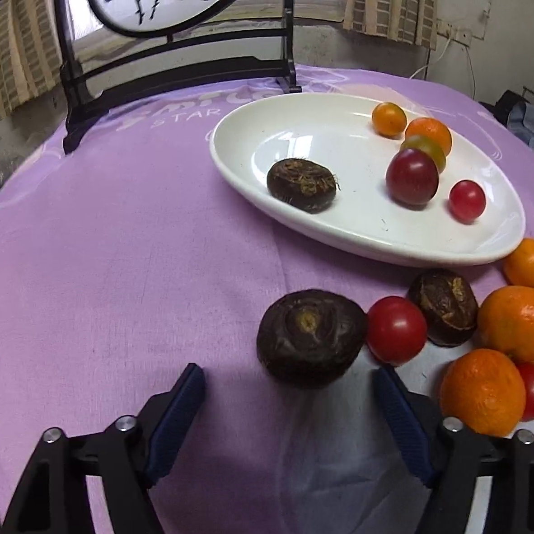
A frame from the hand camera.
How much jaw opening does the dark chestnut near (311, 335) require? (Unit: cm) Format: JSON Answer: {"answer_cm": 4.2}
What distance is the dark red fruit near (411, 176) from the camera at? (Unit: cm) Format: JSON Answer: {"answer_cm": 15.5}
Given the red cherry tomato near (396, 323) and the green tomato near (417, 141), return the one farther from the camera. Format: JSON Answer: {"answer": "green tomato"}
Distance, the dark chestnut near (311, 335) to the green tomato near (417, 141)? (Unit: cm) Format: JSON Answer: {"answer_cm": 18.1}
The dark chestnut near (311, 335) is how far from the camera? (Unit: cm) Format: JSON Answer: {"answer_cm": 10.9}
